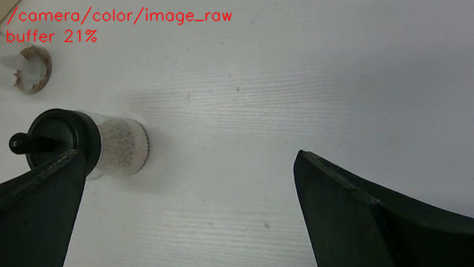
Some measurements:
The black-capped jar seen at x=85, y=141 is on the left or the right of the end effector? left
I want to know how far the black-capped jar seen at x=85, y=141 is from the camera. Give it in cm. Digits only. 27.7
